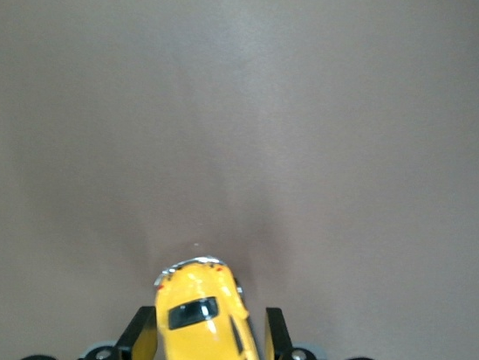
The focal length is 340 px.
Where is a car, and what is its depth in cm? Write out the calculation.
Position in the image: (212, 357)
Endpoints: (164, 348), (251, 326)
Size in the image = sqrt((251 - 164)**2 + (348 - 326)**2) = 90 px
Actual size ~ 4.1 cm
Distance = focal length * actual size / size in the image = 340 * 4.1 / 90 = 15.5 cm
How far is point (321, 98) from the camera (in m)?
0.192
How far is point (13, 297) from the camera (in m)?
0.196
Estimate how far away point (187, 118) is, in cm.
19.6
